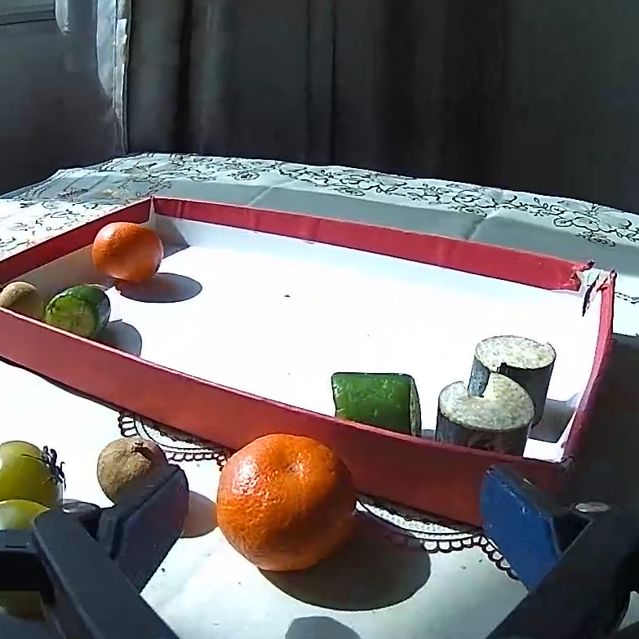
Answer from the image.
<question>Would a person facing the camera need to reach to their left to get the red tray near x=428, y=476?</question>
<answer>Yes.</answer>
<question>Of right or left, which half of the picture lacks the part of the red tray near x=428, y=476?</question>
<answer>Left.</answer>
